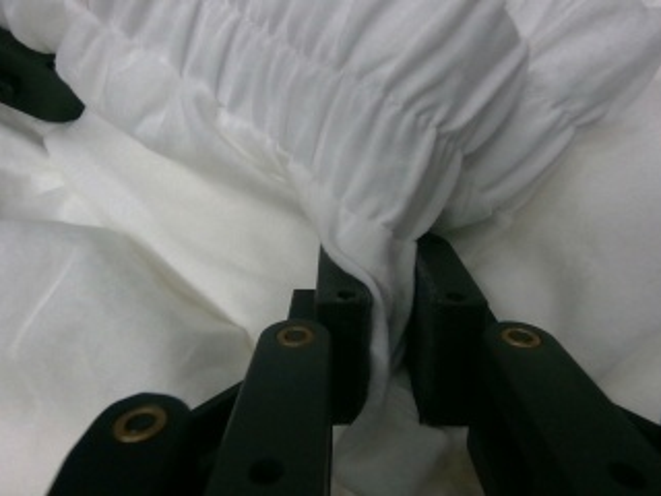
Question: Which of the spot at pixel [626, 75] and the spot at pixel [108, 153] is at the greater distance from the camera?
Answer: the spot at pixel [108, 153]

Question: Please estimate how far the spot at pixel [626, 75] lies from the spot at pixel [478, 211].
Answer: roughly 0.041 m

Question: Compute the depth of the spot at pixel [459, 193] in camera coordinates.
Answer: roughly 0.096 m

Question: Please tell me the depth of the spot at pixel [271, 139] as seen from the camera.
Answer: roughly 0.097 m

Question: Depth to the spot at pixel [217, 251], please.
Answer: roughly 0.110 m

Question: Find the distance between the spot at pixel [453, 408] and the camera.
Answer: roughly 0.078 m

